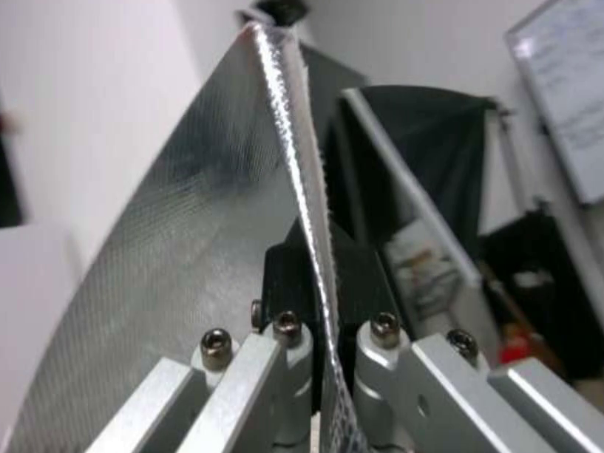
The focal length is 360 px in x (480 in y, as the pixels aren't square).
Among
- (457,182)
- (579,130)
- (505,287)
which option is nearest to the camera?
(457,182)

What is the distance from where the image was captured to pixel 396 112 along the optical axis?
4.258 ft

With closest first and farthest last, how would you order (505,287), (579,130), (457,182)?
(457,182) → (579,130) → (505,287)

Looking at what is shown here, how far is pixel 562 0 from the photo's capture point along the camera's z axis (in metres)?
2.06

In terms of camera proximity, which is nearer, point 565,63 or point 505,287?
point 565,63

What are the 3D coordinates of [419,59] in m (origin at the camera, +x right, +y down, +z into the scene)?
(0.823, -0.879, 2.544)

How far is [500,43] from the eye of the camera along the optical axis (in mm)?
2304

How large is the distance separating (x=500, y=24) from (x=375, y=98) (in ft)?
5.00

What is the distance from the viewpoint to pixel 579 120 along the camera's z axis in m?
2.06

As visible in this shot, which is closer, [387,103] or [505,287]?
[387,103]

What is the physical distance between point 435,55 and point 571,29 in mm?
731

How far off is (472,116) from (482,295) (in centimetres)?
157.6

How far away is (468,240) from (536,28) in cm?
149.9

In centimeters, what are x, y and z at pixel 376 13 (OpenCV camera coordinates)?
(55.0, -117.8, 266.0)

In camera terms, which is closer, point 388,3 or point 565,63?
point 565,63

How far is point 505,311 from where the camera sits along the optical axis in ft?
8.36

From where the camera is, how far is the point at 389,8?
261.3 cm

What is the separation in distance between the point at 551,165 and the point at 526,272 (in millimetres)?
545

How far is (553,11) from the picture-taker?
6.819ft

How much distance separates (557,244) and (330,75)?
1865 mm

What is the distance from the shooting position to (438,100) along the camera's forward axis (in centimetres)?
131.7

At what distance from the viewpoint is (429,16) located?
8.160ft

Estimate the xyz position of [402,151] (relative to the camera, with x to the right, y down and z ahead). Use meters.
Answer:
(0.350, -0.197, 1.266)
